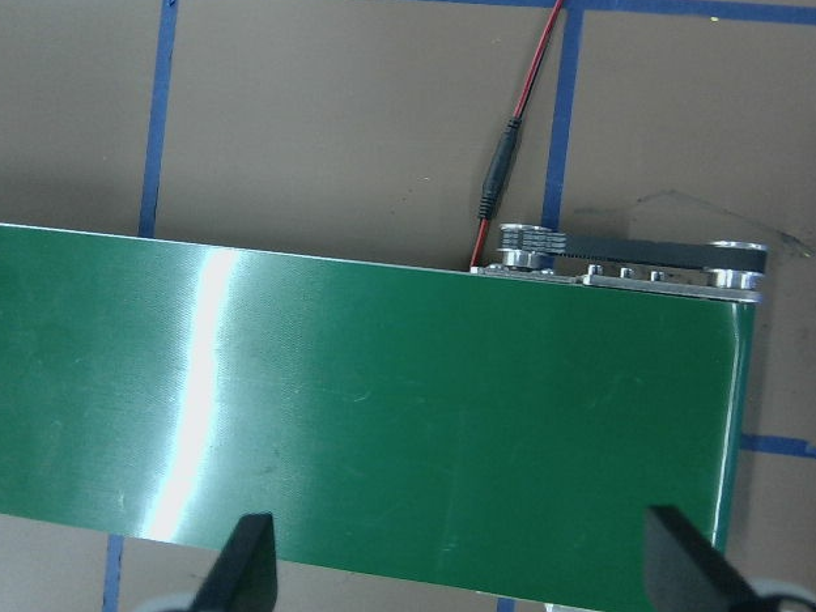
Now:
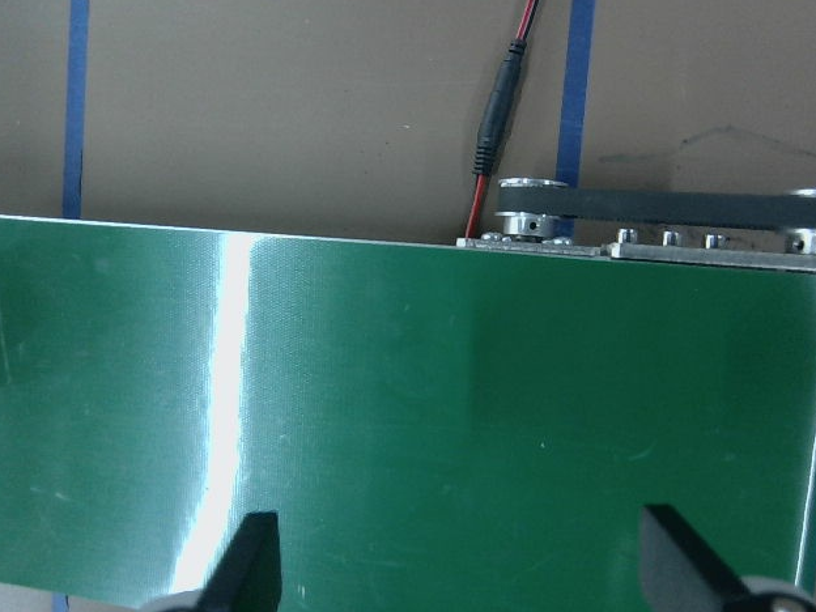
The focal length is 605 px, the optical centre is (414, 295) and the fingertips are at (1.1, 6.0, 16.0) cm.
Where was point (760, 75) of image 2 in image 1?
[696, 153]
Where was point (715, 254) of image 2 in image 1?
[657, 285]
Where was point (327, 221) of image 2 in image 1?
[360, 248]
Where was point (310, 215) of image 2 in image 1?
[347, 243]
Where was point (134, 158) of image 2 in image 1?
[201, 192]
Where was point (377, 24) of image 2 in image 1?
[405, 98]
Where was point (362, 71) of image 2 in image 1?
[392, 133]
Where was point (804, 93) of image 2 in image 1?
[727, 168]
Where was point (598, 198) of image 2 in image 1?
[575, 241]
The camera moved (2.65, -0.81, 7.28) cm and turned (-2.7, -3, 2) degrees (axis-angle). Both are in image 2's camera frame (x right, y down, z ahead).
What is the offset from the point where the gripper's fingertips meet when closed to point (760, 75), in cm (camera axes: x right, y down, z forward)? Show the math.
Same point in image 1: (696, 153)
Lens distortion: small
Corrected for the turn = (696, 153) rotated by (2.7, 3, -2) degrees = (734, 108)
Parallax in y = 108 - 75 = 33 px
Pixels from centre = 108 - 295 = -187 px
Depth = (focal length · move down - pixels from centre · move ahead) / parallax = (605 · (-0.81) - (-187) · 7.28) / 33 = (-490.05 - (-1361.36)) / 33 = 871.31 / 33 = 26.4 cm
Right of the camera = (x - centre x) · depth / focal length = (760 - 414) · 26.4 / 605 = 15.1 cm
Down from the camera = (y - centre y) · depth / focal length = (75 - 295) · 26.4 / 605 = -9.6 cm
From the fingertips = (right, down, depth) - fingertips = (15.1, -9.6, 26.4) - (1.1, 6.0, 16.0) = (14.0, -15.6, 10.4) cm
Between the fingers? no
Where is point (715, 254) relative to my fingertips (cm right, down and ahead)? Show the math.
Same point in image 1: (657, 285)
Lens distortion: small
Corrected for the turn = (657, 285) rotated by (2.7, 3, -2) degrees = (694, 247)
Parallax in x = 694 - 715 = -21 px
Pixels from centre = 694 - 414 = 280 px
Depth = (focal length · move right - pixels from centre · move ahead) / parallax = (605 · 2.65 - 280 · 7.28) / (-21) = (1603.25 - 2038.4) / (-21) = -435.15 / (-21) = 20.7 cm
Right of the camera = (x - centre x) · depth / focal length = (715 - 414) · 20.7 / 605 = 10.3 cm
Down from the camera = (y - centre y) · depth / focal length = (254 - 295) · 20.7 / 605 = -1.4 cm
From the fingertips = (right, down, depth) - fingertips = (10.3, -1.4, 20.7) - (1.1, 6.0, 16.0) = (9.2, -7.4, 4.7) cm
Between the fingers? no
